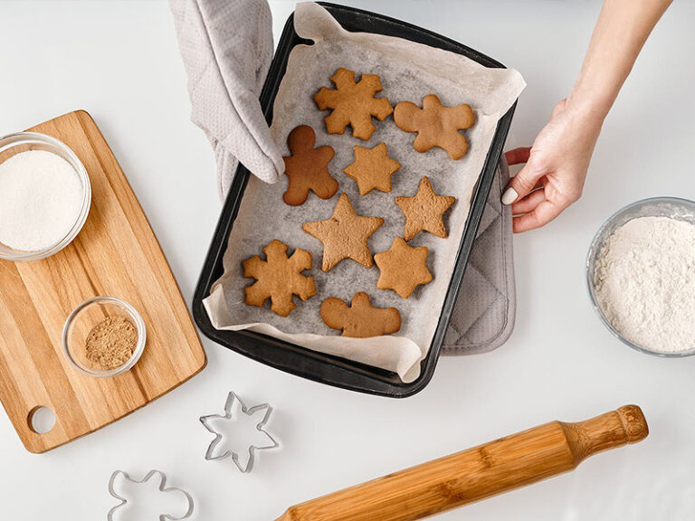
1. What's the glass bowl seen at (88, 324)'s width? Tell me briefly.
The glass bowl seen at (88, 324) measures 3.4 in across.
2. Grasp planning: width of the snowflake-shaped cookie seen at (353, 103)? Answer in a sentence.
A grasp on the snowflake-shaped cookie seen at (353, 103) requires a jaw opening of about 3.2 in.
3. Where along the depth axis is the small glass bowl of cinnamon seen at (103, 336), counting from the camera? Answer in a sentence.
The z-distance from the camera to the small glass bowl of cinnamon seen at (103, 336) is 35.9 in.
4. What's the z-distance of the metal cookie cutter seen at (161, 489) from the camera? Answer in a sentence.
From the viewpoint of this photo, the metal cookie cutter seen at (161, 489) is 35.9 in away.
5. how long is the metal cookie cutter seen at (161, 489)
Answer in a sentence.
Lengthwise, the metal cookie cutter seen at (161, 489) comes in at around 3.6 in.
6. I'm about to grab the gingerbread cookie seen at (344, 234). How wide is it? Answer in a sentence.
For the gingerbread cookie seen at (344, 234), the width is 3.1 in.
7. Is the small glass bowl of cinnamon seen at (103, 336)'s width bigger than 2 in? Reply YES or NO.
YES.
